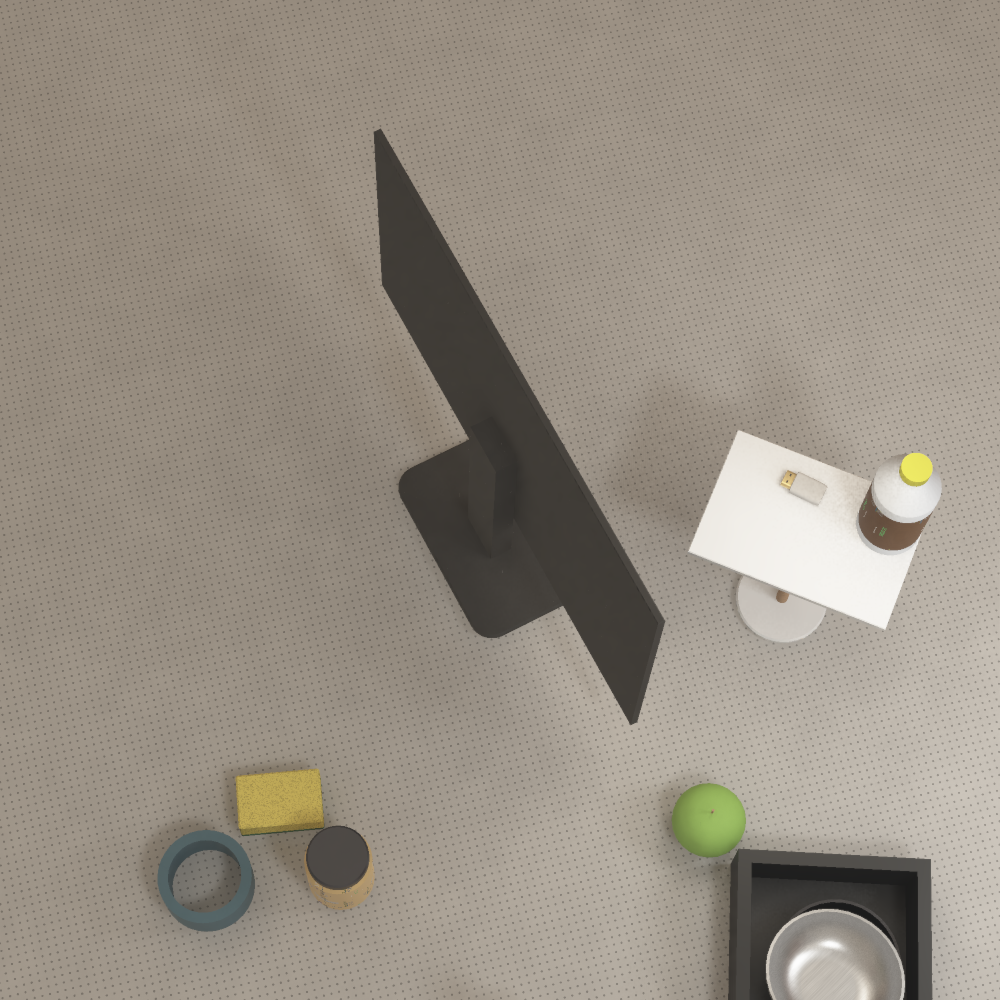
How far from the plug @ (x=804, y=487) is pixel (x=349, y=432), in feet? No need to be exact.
Best guess: 2 ft.
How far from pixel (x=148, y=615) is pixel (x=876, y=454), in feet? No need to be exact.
Best guess: 3 ft.
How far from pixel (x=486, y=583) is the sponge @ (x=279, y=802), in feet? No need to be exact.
Best guess: 1 ft.
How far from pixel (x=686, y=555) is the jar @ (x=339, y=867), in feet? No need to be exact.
Best guess: 2 ft.
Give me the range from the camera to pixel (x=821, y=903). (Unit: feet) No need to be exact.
9 ft.
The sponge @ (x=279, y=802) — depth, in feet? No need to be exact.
Roughly 9 ft from the viewpoint.
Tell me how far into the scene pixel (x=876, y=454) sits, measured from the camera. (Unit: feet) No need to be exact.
9 ft from the camera.
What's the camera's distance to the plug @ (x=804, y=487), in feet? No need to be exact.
Roughly 8 ft.
